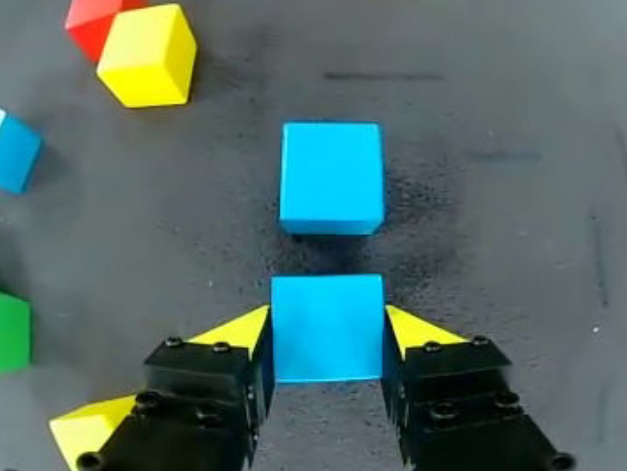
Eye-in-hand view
[INFO] nearer of the table @ (539, 29) and the blue cube @ (326, 302): The blue cube.
[INFO] line length the table @ (539, 29) to the blue cube @ (326, 302): 7 inches.
[INFO] the spot at pixel (328, 55) camera range: 6 inches.
